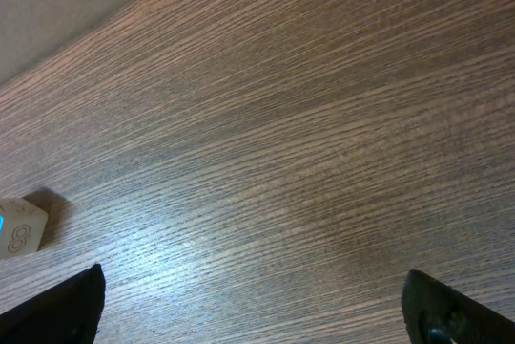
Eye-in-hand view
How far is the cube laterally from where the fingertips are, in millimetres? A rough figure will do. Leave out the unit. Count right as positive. -145
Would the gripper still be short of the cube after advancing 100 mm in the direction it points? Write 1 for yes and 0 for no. 0
